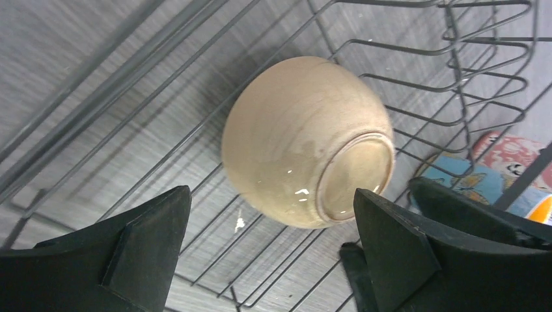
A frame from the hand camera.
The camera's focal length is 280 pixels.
### How far forward, along the gripper's axis, is the rack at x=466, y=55 from the tips of the jaws? A rough figure will do. Don't use digits.
twenty centimetres

### What side-to-side motion aligns the claw with the rack? A rough figure will do. Don't use digits.
right twenty-one centimetres

